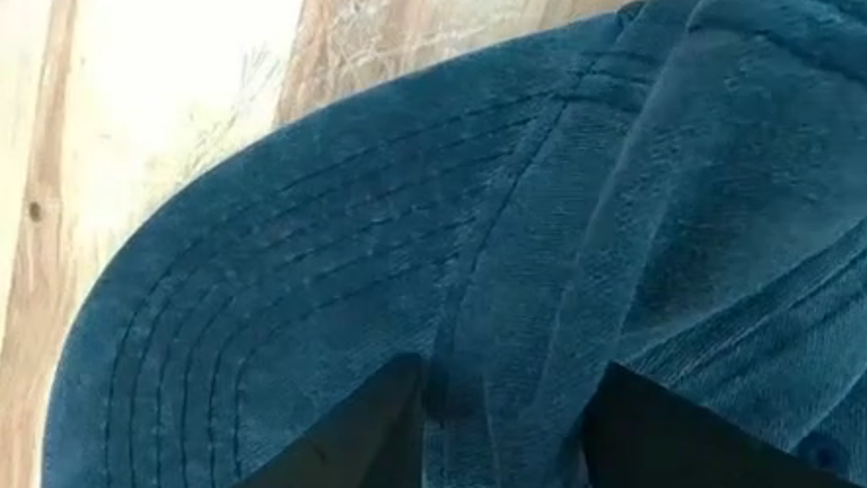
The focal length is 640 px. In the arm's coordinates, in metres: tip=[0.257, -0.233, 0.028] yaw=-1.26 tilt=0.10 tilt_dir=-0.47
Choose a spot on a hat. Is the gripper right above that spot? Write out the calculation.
Hat: pixel (290, 240)
Going straight down, the gripper lands at: (489, 373)
Gap right in the image ≈ -0.034 m
Gap up in the image ≈ 0.021 m
Image right, in the arm's axes = (cos(yaw), sin(yaw)) = (cos(-1.26), sin(-1.26)) = (0.306, -0.952)
Image up, in the arm's axes = (-sin(yaw), cos(yaw)) = (0.952, 0.306)
Move = gap right × image right + gap up × image up = -0.034 × (0.306, -0.952) + 0.021 × (0.952, 0.306) = (0.010, 0.039) m
New position = tip + move = (0.257, -0.233) + (0.010, 0.039) = (0.267, -0.194) m
Distance to move = √(0.010² + 0.039²) = 0.040 m
Lined up (within 0.02 m)? 0.040 ≥ 0.02, so no
